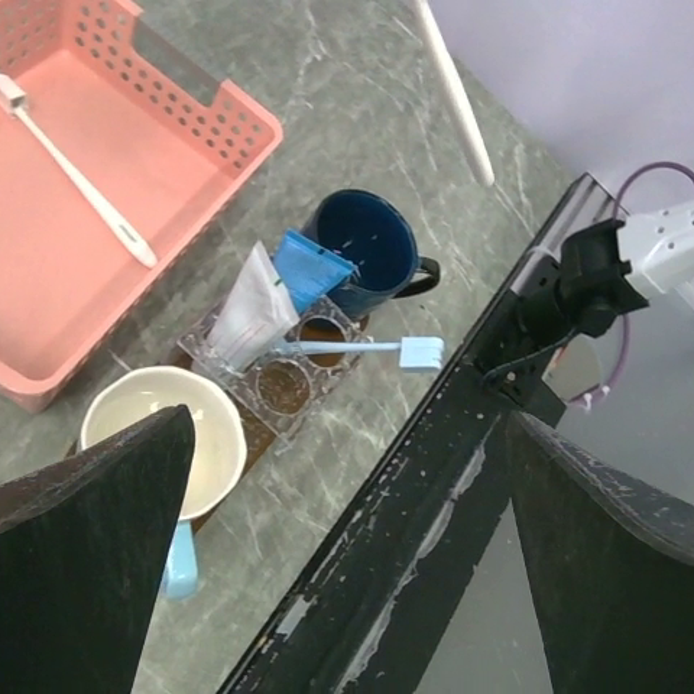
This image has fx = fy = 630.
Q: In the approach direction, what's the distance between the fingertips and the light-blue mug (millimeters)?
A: 119 millimeters.
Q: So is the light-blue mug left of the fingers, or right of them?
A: Left.
